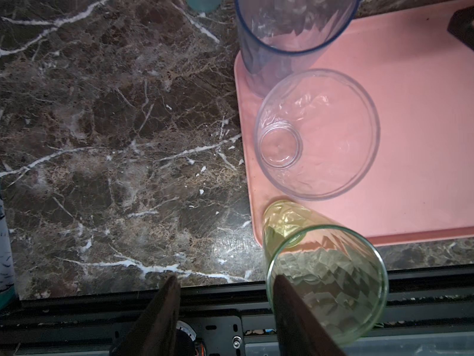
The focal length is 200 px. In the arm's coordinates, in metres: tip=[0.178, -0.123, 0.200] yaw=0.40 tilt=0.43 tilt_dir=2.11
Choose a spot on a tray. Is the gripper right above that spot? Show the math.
Tray: pixel (436, 188)
Spot straight below the gripper: (230, 205)
Offset right in the image ≈ 0.270 m
Offset up in the image ≈ 0.025 m
Image right, in the arm's axes = (cos(yaw), sin(yaw)) = (cos(0.40), sin(0.40)) = (0.921, 0.389)
Image up, in the arm's axes = (-sin(yaw), cos(yaw)) = (-0.389, 0.921)
Move = offset right * image right + offset up * image up = 0.270 * (0.921, 0.389) + 0.025 * (-0.389, 0.921) = (0.239, 0.128) m
New position = tip + move = (0.178, -0.123) + (0.239, 0.128) = (0.417, 0.005) m
Length of the move = sqrt(0.239^2 + 0.128^2) = 0.271 m
Lined up (within 0.02 m)? 0.271 >= 0.02, so no
